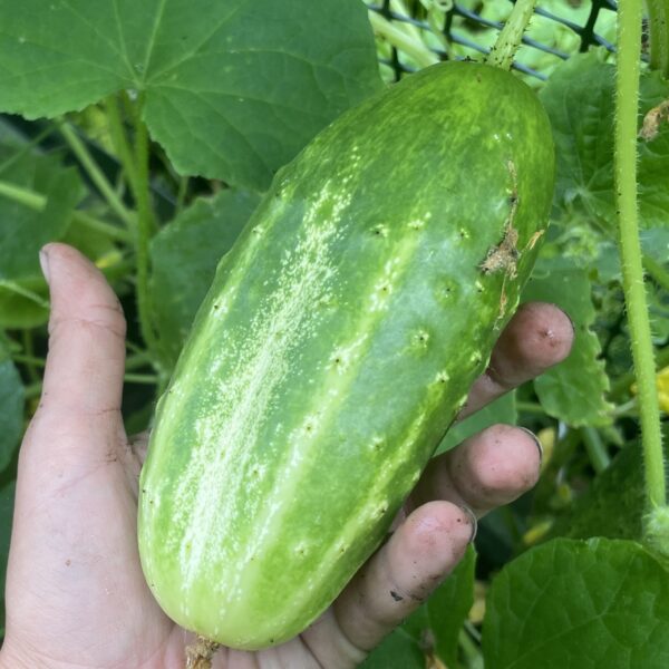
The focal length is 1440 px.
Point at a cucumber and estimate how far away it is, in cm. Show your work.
Position in the image: (339, 348)
Edge pixels: (187, 624), (495, 71)
Apparent size = √((495 − 187)² + (624 − 71)²) = 633 px
Physical size ≈ 17.5 cm
Distance from the camera = focal length × physical size / apparent size = 1440 × 17.5 / 633 = 39.8 cm
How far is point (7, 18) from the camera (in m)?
0.453
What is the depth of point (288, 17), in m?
0.459
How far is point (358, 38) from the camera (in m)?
0.461
